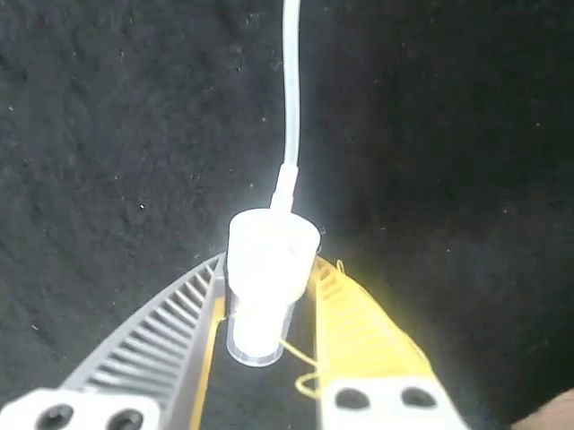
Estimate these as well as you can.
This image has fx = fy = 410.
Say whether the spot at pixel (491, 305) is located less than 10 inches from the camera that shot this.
Yes.
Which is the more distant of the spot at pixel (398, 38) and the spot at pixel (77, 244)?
The spot at pixel (77, 244).
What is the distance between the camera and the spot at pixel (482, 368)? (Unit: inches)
6.0 inches.
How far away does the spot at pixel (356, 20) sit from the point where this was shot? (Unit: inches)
5.2 inches.
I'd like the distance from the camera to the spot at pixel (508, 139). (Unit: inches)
5.2 inches.
